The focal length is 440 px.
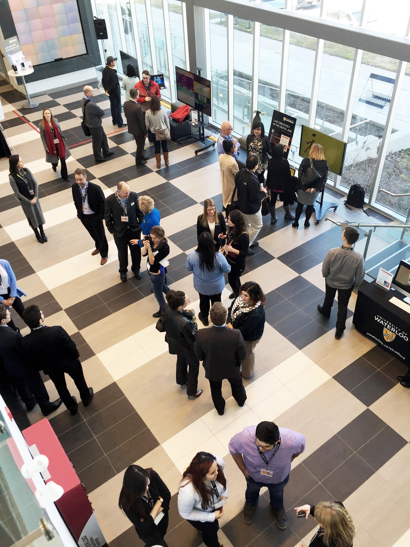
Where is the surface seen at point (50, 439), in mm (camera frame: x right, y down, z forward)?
(-1232, 1323, 3514)

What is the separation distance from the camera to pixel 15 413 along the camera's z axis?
15.6ft

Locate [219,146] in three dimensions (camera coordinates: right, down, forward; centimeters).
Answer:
(24, -213, 736)

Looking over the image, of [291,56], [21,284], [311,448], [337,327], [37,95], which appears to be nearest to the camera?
[311,448]

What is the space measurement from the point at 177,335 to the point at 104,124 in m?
8.59

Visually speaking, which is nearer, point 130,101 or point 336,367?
point 336,367

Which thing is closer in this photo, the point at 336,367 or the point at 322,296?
the point at 336,367

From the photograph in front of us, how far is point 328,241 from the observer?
7.04 meters

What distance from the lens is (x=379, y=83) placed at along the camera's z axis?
272 inches

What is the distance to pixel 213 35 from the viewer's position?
9750 mm

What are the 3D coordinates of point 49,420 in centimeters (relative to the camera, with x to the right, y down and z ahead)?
(-172, 162, 487)

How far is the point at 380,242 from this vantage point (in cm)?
576

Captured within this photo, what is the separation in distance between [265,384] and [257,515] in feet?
4.74

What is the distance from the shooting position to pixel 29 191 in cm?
683

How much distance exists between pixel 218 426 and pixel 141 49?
11442 millimetres

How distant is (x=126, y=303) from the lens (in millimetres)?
6316

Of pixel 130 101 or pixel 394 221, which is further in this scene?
pixel 130 101

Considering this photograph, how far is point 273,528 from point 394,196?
5591 mm

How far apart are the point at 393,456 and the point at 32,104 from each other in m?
12.7

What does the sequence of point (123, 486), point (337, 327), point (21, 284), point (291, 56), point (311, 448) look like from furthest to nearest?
point (291, 56) → point (21, 284) → point (337, 327) → point (311, 448) → point (123, 486)

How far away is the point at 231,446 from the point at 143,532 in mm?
840

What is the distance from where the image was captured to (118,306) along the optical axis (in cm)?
628

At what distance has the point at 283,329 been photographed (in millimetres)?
5711
